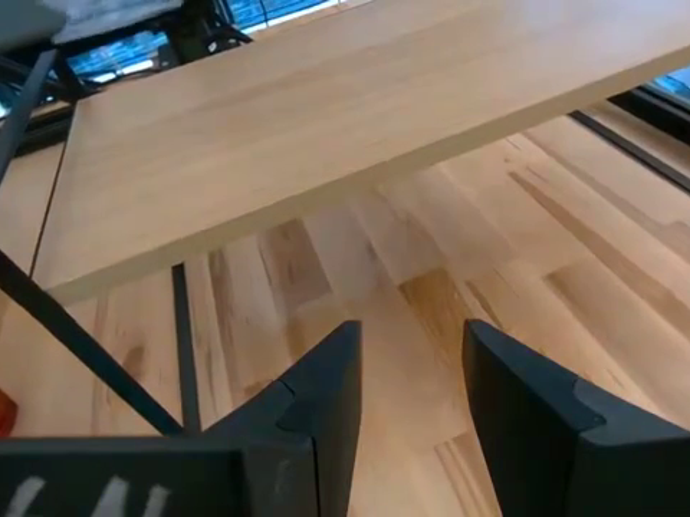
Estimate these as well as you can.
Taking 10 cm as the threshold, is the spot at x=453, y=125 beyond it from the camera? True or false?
true
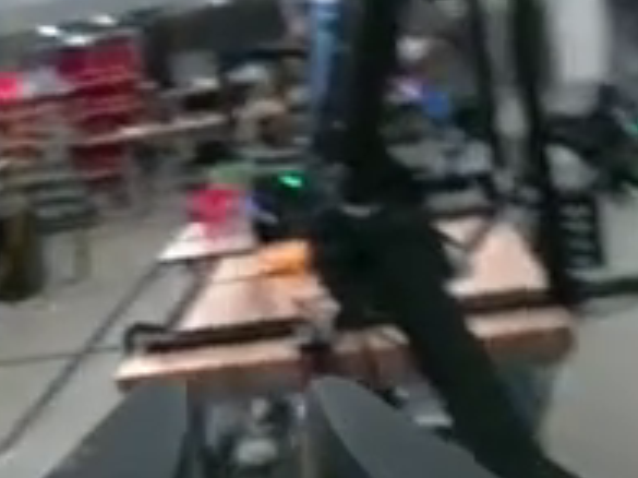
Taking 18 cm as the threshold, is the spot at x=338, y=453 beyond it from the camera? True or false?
false
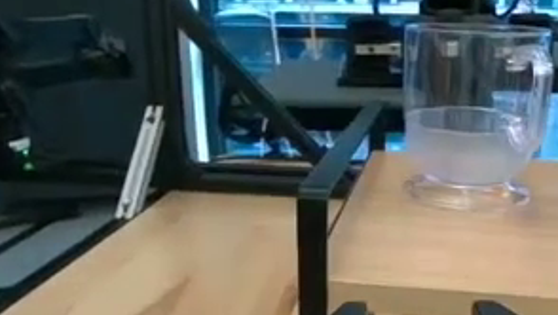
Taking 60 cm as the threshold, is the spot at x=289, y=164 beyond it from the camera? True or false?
true
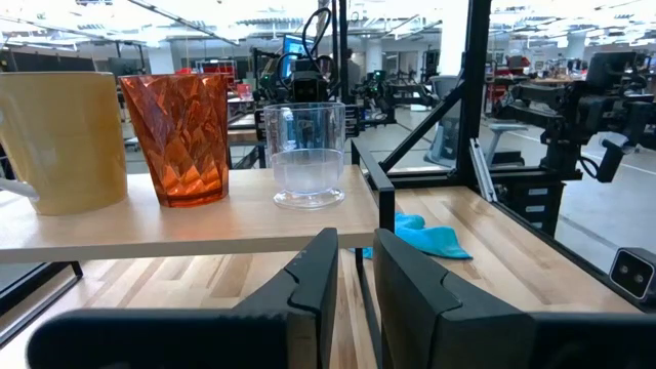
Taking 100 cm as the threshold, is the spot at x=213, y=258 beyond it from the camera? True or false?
false
